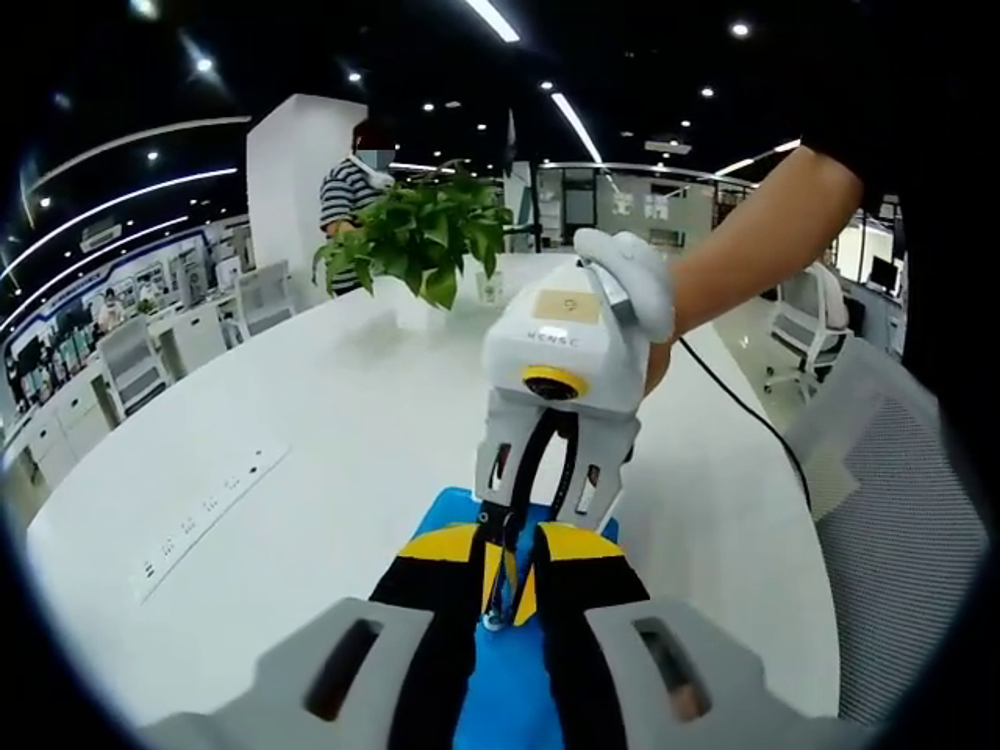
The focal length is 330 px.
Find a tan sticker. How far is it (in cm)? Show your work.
Location: (553, 303)
Edge pixels: (537, 302), (599, 309)
Size in pixels = √((599 - 537)² + (309 - 302)²) = 62 px
Real size ≈ 2.5 cm
Distance = focal length × real size / size in pixels = 330 × 2.5 / 62 = 13.3 cm
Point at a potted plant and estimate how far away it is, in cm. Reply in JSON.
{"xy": [442, 217], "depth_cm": 49.0}
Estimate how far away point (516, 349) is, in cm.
12.6
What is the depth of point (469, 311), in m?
0.77
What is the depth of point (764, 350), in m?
2.29
